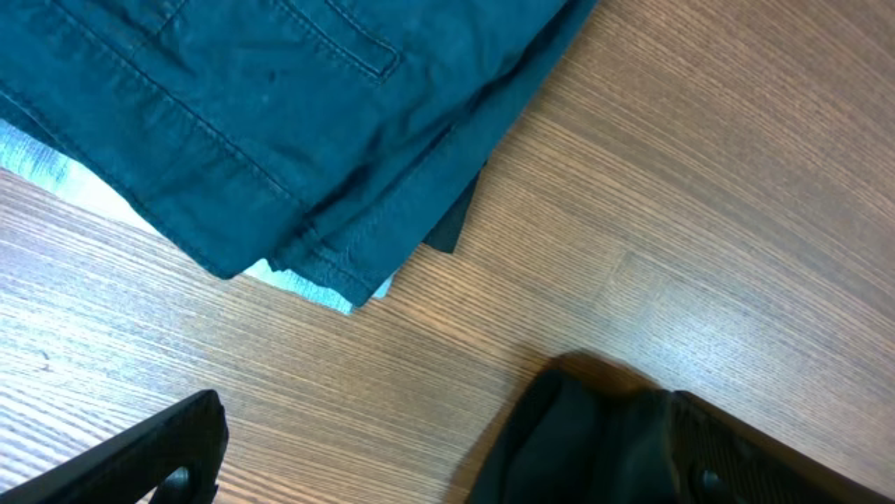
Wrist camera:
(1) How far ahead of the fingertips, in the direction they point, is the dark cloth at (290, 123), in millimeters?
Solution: I'd say 94 mm.
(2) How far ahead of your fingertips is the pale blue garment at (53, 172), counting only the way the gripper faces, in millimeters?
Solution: I'd say 128 mm.
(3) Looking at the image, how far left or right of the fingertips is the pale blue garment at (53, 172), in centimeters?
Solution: Estimate: 17.9 cm to the left.
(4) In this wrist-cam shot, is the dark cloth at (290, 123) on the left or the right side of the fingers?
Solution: I'd say left.
